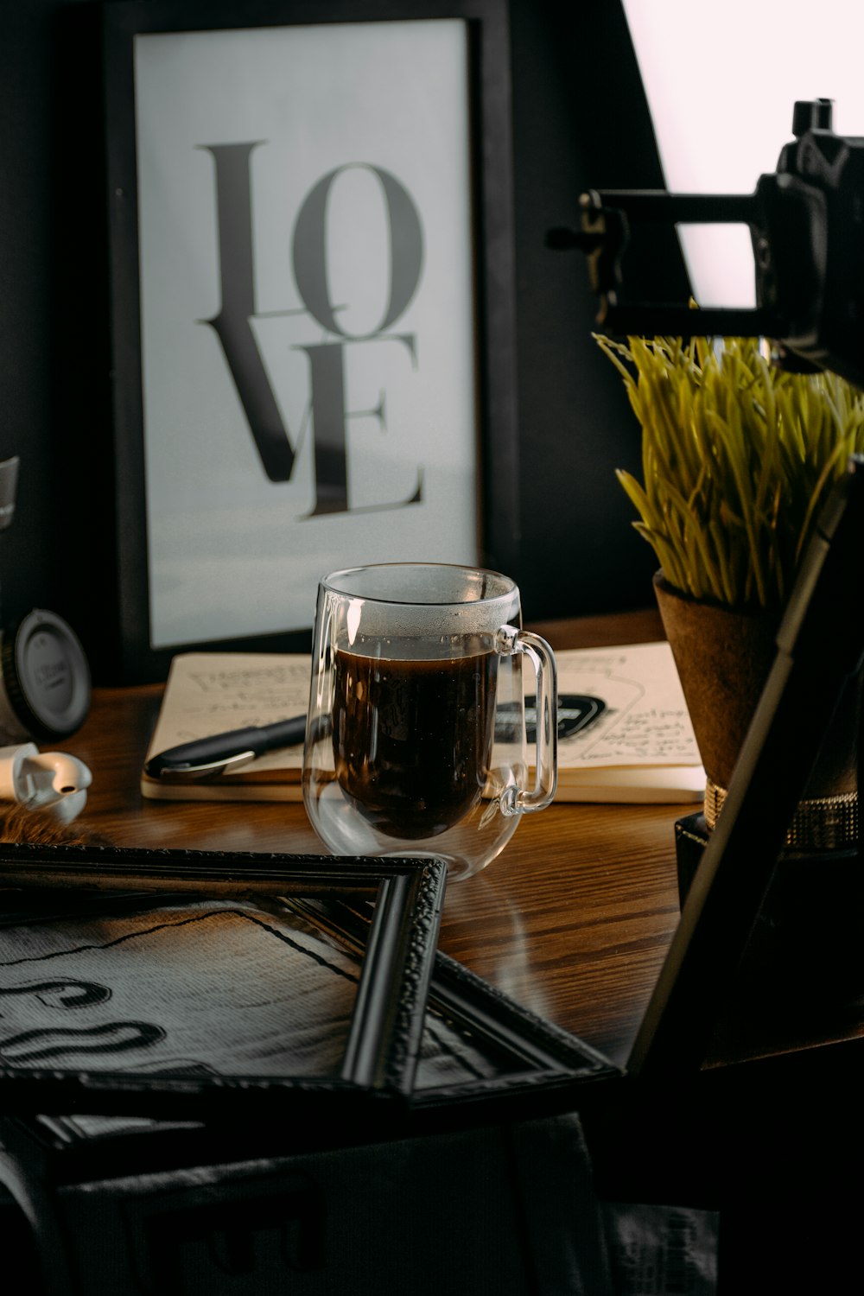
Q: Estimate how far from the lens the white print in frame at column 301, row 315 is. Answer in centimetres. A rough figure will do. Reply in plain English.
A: The white print in frame at column 301, row 315 sits about 109 cm away.
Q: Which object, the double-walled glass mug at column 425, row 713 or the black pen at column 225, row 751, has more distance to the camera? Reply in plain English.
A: It would be the black pen.
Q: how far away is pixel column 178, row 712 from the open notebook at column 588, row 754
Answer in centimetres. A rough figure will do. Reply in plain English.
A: Approximately 19 cm.
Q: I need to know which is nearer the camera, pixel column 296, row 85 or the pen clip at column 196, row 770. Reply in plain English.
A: The closer one is the pen clip at column 196, row 770.
